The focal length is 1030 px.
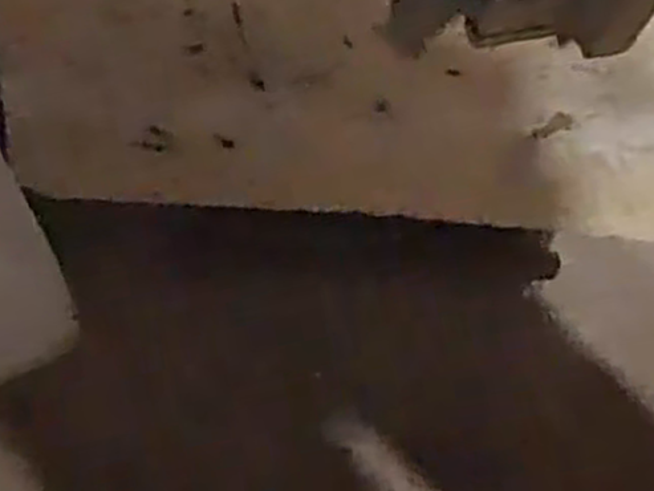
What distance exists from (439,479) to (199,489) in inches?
10.05

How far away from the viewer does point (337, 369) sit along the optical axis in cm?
113.7

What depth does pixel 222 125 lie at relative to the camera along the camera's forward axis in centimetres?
93.3

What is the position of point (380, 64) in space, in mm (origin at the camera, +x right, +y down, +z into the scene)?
(44, -155, 886)

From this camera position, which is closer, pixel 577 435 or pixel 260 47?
pixel 260 47

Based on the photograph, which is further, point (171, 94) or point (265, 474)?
point (265, 474)

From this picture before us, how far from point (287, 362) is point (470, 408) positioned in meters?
0.204

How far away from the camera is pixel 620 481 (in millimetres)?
1147

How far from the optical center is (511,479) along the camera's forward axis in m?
1.132

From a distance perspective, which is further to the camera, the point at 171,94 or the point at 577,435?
the point at 577,435

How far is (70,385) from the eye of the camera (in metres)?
1.079

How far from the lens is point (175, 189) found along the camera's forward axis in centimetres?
99.2

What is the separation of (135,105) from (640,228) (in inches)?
20.08

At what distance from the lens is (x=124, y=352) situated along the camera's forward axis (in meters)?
1.100

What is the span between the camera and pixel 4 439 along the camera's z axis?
105.6 cm

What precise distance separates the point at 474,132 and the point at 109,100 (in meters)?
0.332

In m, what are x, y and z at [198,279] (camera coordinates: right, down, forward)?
(-0.141, 0.037, 1.118)

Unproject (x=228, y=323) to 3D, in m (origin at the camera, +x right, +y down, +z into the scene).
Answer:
(-0.109, 0.085, 1.125)

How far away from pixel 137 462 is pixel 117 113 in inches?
15.24

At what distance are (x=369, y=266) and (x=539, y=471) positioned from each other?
28.1cm

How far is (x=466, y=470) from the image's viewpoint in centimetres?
113.1
